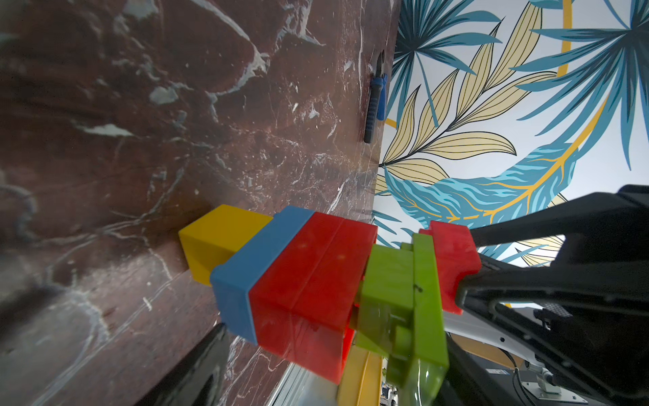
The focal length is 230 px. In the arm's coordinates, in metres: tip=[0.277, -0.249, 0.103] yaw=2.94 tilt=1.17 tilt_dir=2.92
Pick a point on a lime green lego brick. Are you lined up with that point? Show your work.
Lime green lego brick: at (386, 292)
Where the gripper would land if lowered straight down: (324, 331)
Error right in the picture ~ 0.009 m
Error up in the picture ~ 0.021 m
Picture right, in the arm's axes = (cos(yaw), sin(yaw)) = (cos(2.94), sin(2.94)) = (-0.980, 0.200)
Picture up, in the arm's axes = (-sin(yaw), cos(yaw)) = (-0.200, -0.980)
Move = error right * picture right + error up * picture up = 0.009 * (-0.980, 0.200) + 0.021 * (-0.200, -0.980) = (-0.013, -0.019) m
Goal = tip + move = (0.277, -0.249) + (-0.013, -0.019) = (0.264, -0.268) m
Length of the move = sqrt((-0.013)**2 + (-0.019)**2) = 0.023 m
Lined up (within 0.02 m)? 0.023 >= 0.02, so no
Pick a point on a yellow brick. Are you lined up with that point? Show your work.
Yellow brick: at (224, 230)
Where the gripper would land if lowered straight down: (324, 331)
Error right in the picture ~ 0.015 m (measured parallel to the ground, though from here the point appears left of the landing spot)
Error up in the picture ~ 0.020 m
Picture right, in the arm's axes = (cos(yaw), sin(yaw)) = (cos(2.94), sin(2.94)) = (-0.980, 0.200)
Picture up, in the arm's axes = (-sin(yaw), cos(yaw)) = (-0.200, -0.980)
Move = error right * picture right + error up * picture up = 0.015 * (-0.980, 0.200) + 0.020 * (-0.200, -0.980) = (-0.019, -0.017) m
Goal = tip + move = (0.277, -0.249) + (-0.019, -0.017) = (0.258, -0.266) m
Length of the move = sqrt((-0.019)**2 + (-0.017)**2) = 0.025 m
Lined up (within 0.02 m)? 0.025 >= 0.02, so no
